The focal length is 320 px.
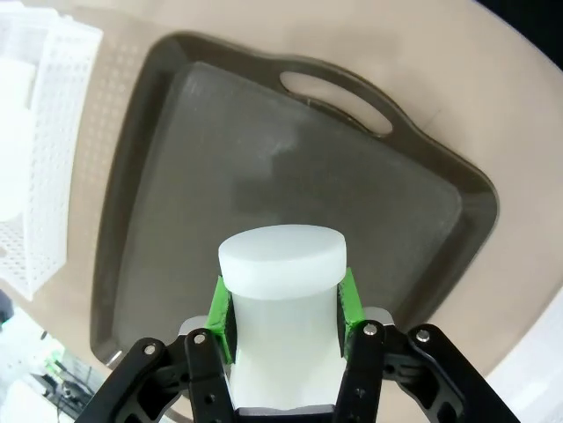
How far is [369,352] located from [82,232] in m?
0.327

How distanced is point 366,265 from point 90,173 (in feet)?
0.898

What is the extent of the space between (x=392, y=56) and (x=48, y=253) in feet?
1.208

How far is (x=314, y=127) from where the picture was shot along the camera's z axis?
0.727 feet

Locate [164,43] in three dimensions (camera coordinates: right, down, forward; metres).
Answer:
(-0.084, -0.127, 0.194)

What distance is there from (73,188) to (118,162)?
105mm

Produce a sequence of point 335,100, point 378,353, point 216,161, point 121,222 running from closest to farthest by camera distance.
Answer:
point 378,353
point 335,100
point 216,161
point 121,222

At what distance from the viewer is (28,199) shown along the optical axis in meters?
0.218

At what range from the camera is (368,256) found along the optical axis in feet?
0.808

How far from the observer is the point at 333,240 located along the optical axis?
136mm

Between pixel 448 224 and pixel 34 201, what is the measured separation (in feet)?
1.168

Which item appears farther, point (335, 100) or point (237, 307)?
point (335, 100)

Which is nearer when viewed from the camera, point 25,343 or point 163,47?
point 163,47

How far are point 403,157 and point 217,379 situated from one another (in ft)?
0.633

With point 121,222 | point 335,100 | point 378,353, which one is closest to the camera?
point 378,353

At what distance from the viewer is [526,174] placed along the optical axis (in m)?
0.201

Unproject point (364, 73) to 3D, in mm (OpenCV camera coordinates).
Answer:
(59, -104, 206)

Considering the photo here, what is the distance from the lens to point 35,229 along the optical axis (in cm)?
24.1

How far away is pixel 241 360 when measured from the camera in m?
0.129

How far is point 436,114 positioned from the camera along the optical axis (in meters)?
0.204

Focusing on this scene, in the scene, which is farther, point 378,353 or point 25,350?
point 25,350

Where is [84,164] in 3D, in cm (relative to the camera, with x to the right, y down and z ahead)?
(-19.8, -5.6, 27.4)

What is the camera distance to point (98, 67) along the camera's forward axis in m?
0.238
